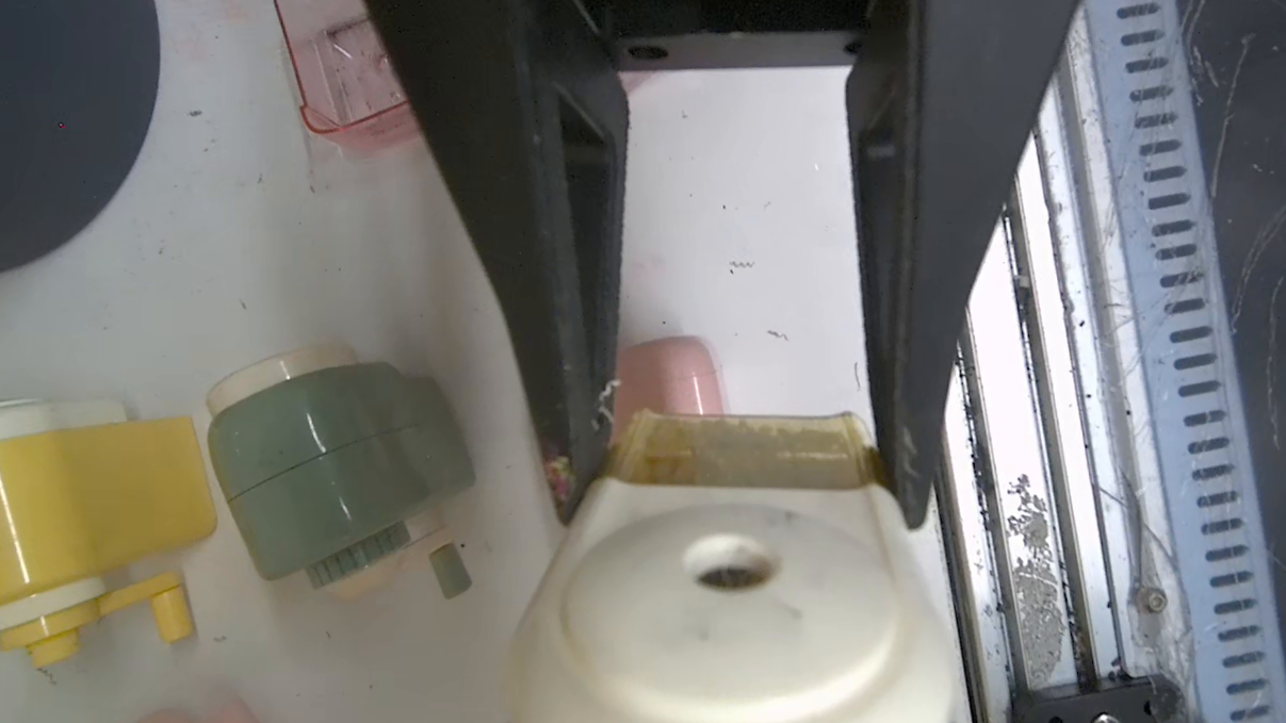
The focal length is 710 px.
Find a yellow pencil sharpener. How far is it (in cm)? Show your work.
Position in the image: (48, 490)
Opposite edges: (40, 401), (83, 625)
Size in the image = sqrt((83 - 40)**2 + (625 - 401)**2) = 228 px
True size ~ 7.6 cm
Depth = focal length * true size / size in the image = 710 * 7.6 / 228 = 23.7 cm
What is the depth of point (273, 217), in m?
0.314
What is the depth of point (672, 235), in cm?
31.2
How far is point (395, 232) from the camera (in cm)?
31.3
